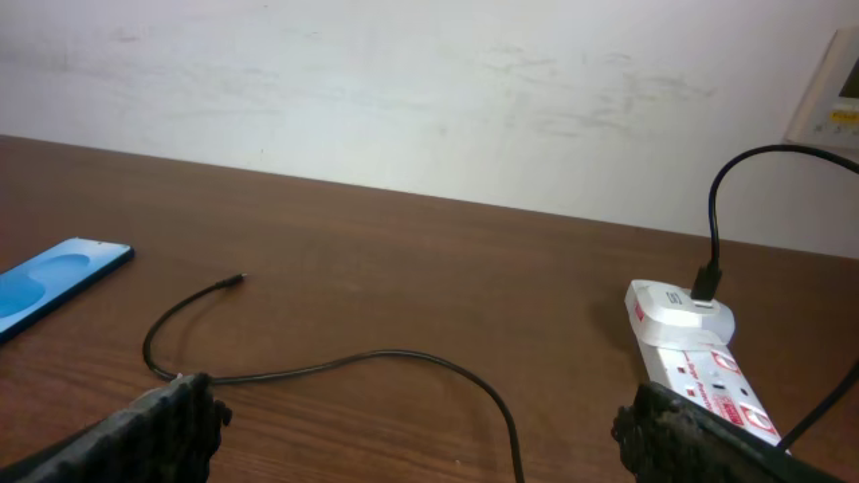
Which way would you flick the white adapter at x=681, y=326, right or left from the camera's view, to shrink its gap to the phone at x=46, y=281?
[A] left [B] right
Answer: [A] left
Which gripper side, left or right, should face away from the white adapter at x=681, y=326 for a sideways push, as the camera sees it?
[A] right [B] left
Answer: [B] left
